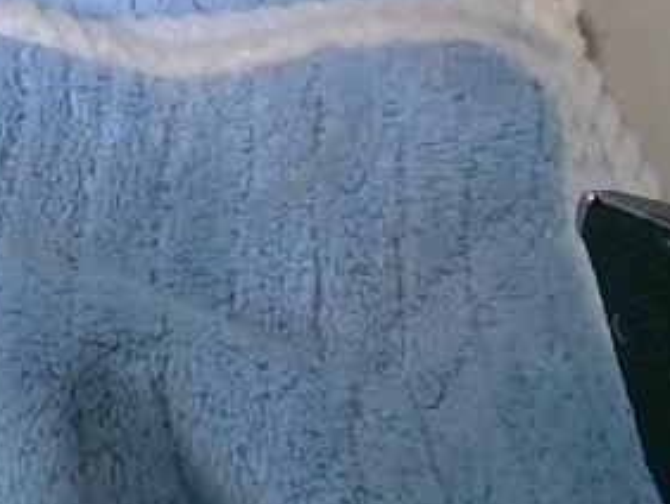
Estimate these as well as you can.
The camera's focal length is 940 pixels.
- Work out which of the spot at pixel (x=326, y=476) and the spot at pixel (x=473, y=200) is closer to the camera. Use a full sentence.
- Comparing how far the spot at pixel (x=326, y=476) and the spot at pixel (x=473, y=200) are from the camera, the nearer is the spot at pixel (x=326, y=476).
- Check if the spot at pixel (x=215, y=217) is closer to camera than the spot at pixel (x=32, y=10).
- Yes
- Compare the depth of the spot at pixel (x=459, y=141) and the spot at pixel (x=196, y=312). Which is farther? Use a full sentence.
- Comparing the spot at pixel (x=196, y=312) and the spot at pixel (x=459, y=141), the more distant object is the spot at pixel (x=459, y=141).
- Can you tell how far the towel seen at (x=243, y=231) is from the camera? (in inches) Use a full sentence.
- The towel seen at (x=243, y=231) is at a depth of 5.5 in.
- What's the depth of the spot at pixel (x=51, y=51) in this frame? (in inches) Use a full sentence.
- The z-distance from the camera to the spot at pixel (x=51, y=51) is 6.2 in.
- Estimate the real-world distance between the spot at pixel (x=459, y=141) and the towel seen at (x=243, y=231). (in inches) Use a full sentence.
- distance from the spot at pixel (x=459, y=141) to the towel seen at (x=243, y=231) is roughly 1.5 in
